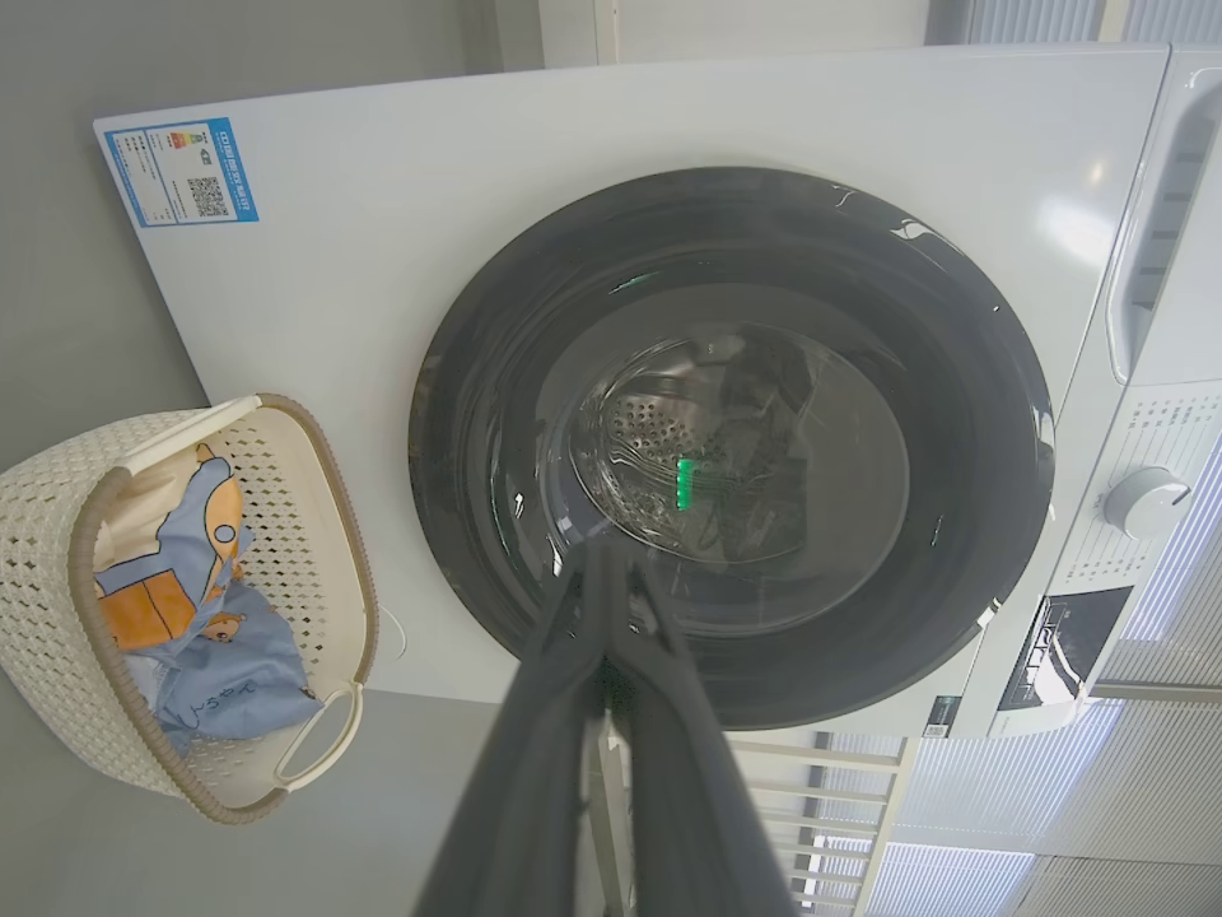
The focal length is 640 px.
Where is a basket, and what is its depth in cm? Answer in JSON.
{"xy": [27, 520], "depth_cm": 34.8}
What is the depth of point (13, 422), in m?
0.40
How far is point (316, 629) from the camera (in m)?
0.58
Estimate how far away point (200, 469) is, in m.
0.42
